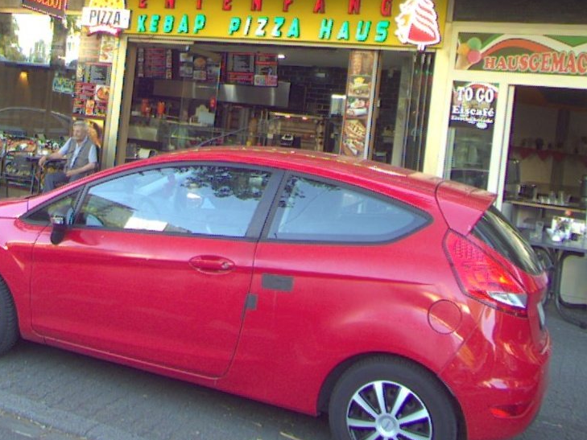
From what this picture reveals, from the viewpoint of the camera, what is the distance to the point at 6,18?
42.2 feet

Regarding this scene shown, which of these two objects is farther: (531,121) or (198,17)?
(531,121)

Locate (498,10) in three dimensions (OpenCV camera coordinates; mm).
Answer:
(2231, -2273, 9296)

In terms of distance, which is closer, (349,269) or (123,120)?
(349,269)

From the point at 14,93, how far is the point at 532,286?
11.4 metres

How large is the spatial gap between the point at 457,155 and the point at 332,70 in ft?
22.4

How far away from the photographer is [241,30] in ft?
33.4

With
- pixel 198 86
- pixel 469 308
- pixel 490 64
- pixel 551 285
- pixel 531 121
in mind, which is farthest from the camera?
pixel 198 86

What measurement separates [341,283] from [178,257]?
2.81ft

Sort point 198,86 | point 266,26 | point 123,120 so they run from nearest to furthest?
1. point 266,26
2. point 123,120
3. point 198,86

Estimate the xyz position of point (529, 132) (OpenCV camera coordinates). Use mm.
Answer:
(3777, -1421, 13969)

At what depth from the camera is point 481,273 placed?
158 inches

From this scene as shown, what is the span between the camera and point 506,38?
931 centimetres

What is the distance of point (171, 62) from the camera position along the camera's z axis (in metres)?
14.2

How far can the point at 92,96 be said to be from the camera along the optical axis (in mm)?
11096

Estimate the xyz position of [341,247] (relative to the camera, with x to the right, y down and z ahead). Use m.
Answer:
(0.22, 0.12, 4.11)

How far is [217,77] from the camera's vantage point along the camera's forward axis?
550 inches

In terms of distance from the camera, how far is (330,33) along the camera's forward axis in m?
9.79

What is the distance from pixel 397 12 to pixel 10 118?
7374 millimetres

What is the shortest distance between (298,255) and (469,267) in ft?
2.61

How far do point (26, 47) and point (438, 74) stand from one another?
6174mm

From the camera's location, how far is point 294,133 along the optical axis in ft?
52.5

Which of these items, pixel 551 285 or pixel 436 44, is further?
pixel 436 44
